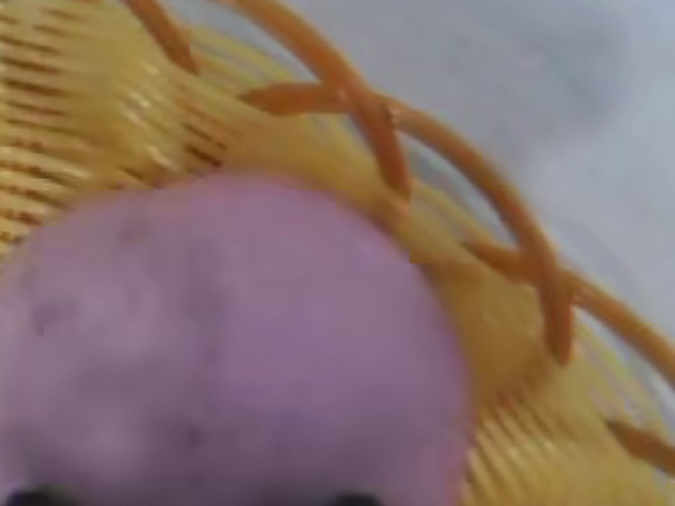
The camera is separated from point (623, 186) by 177mm.
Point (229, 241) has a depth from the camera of 132mm.
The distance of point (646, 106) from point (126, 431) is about 93mm.
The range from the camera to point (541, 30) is 175mm.
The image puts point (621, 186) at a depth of 177mm.
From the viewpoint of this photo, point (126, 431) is 124mm away.
